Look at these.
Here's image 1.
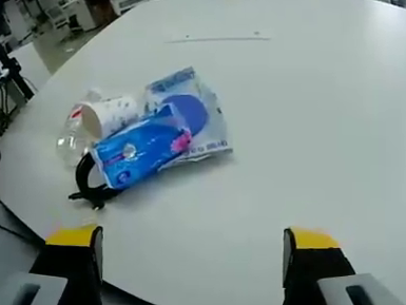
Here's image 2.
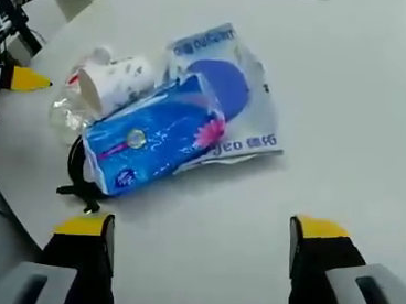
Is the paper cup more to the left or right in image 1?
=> left
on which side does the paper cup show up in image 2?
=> left
